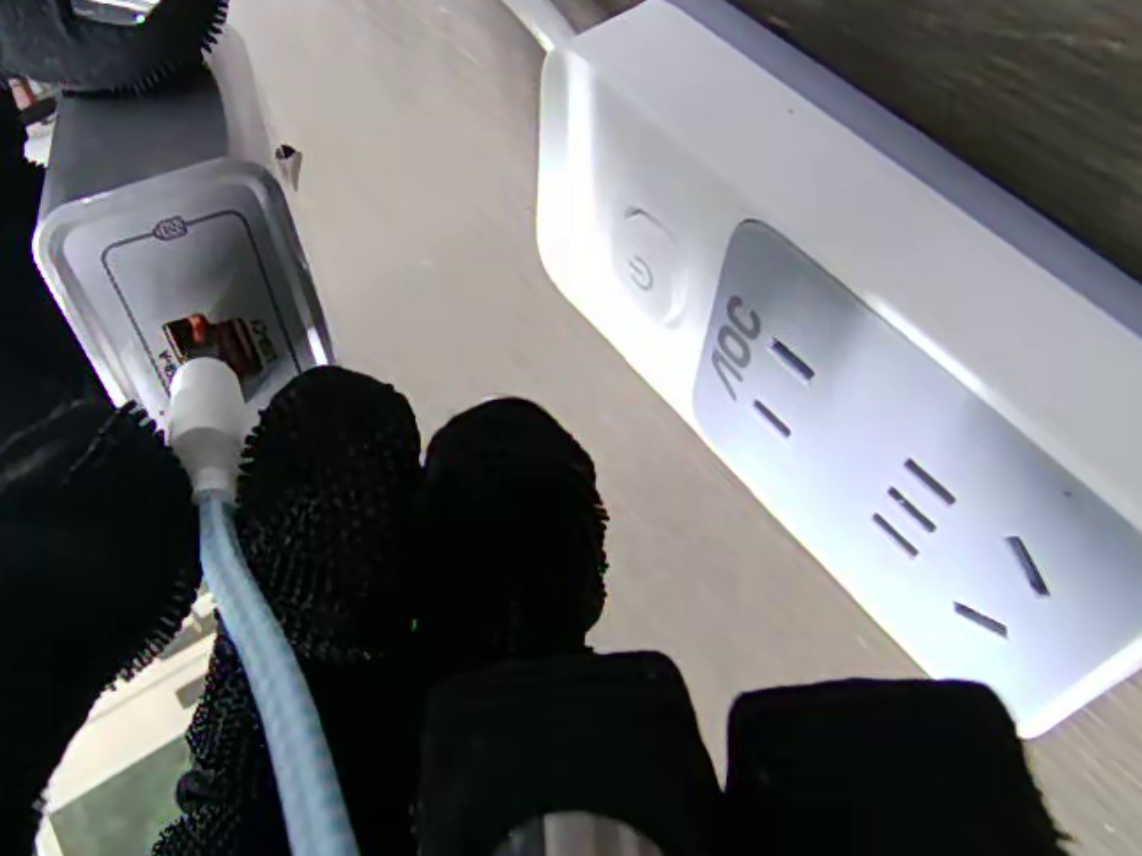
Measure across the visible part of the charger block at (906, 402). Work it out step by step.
Physical size: about 5.0 cm
Endpoints: (808, 547), (1035, 212)
Apparent size = sqrt((1035 - 808)^2 + (547 - 212)^2) = 405 px
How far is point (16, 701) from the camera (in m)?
0.072
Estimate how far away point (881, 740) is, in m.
0.067
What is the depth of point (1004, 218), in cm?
11.1
